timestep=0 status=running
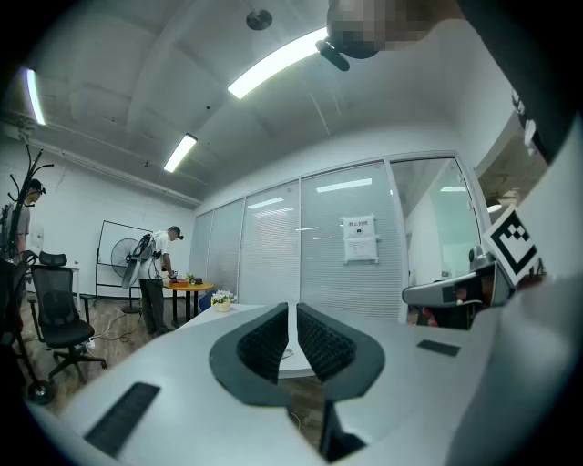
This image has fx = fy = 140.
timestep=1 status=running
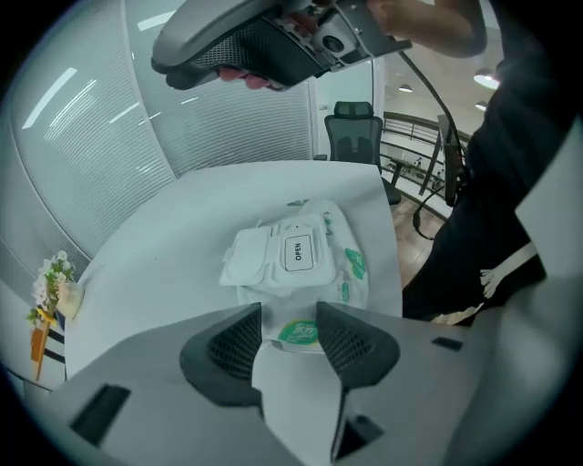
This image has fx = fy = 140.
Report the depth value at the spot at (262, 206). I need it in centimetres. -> 30 centimetres
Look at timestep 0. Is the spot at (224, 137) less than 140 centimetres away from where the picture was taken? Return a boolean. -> false
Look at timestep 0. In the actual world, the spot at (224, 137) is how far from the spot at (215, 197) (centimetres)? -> 146 centimetres
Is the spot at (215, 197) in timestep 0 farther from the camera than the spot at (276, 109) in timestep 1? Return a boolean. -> true
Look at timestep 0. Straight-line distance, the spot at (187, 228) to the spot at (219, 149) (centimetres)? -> 243 centimetres
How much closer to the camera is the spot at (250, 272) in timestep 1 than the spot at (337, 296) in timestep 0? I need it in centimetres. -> 121 centimetres
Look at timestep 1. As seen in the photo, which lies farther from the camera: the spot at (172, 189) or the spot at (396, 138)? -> the spot at (396, 138)
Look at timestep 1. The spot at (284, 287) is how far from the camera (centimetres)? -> 13 centimetres
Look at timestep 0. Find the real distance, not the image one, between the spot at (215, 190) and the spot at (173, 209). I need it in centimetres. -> 148 centimetres
